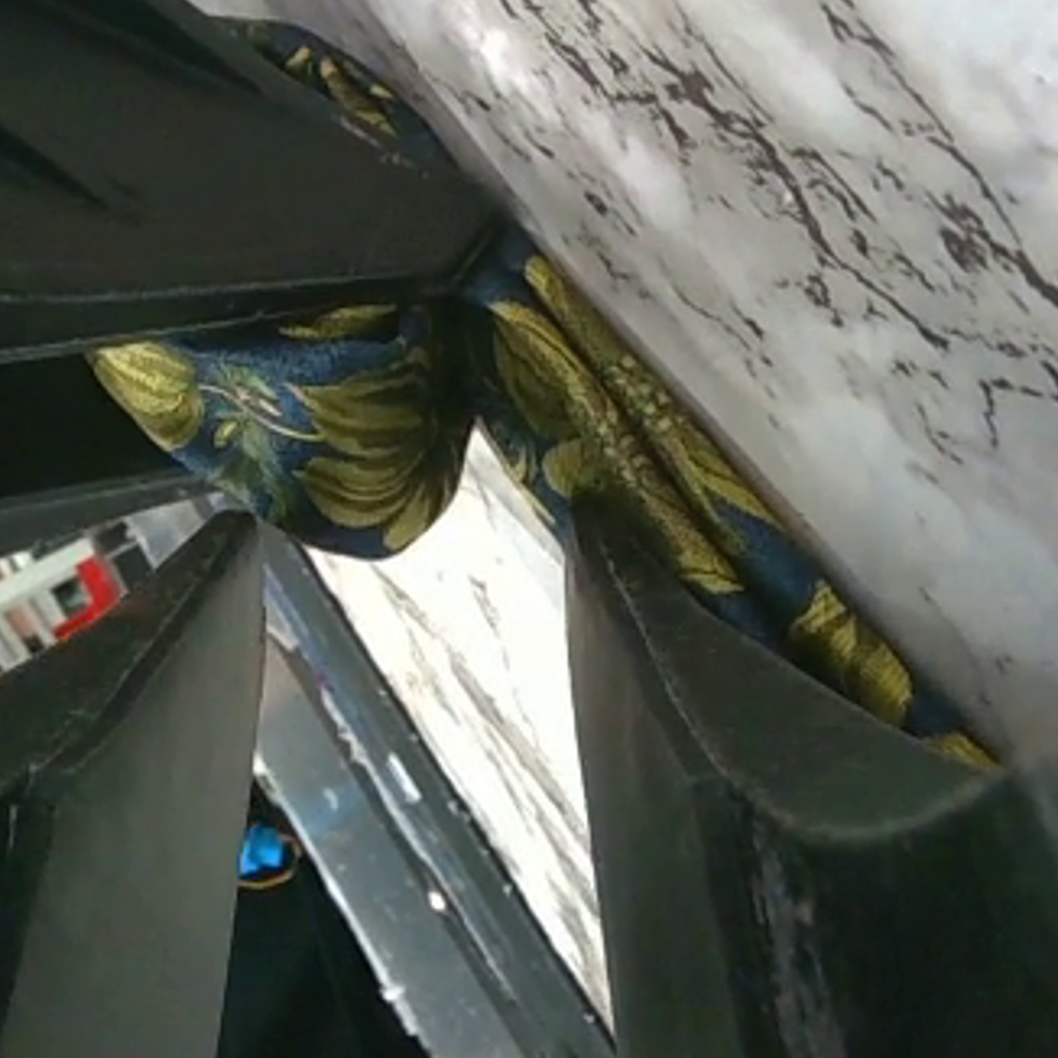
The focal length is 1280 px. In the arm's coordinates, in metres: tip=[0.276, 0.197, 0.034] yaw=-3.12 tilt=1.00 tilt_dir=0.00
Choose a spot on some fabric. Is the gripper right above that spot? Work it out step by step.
Fabric: pixel (332, 423)
Going straight down, the gripper lands at: (414, 535)
Error right in the image ≈ -0.007 m
Error up in the image ≈ 0.017 m
Image right, in the arm's axes = (cos(yaw), sin(yaw)) = (cos(-3.12), sin(-3.12)) = (-1.000, -0.022)
Image up, in the arm's axes = (-sin(yaw), cos(yaw)) = (0.022, -1.000)
Move = error right * image right + error up * image up = -0.007 * (-1.000, -0.022) + 0.017 * (0.022, -1.000) = (0.007, -0.017) m
New position = tip + move = (0.276, 0.197) + (0.007, -0.017) = (0.283, 0.180) m
Distance to move = sqrt(0.007^2 + (-0.017)^2) = 0.018 m
Lined up (within 0.02 m)? 0.018 < 0.02, so yes
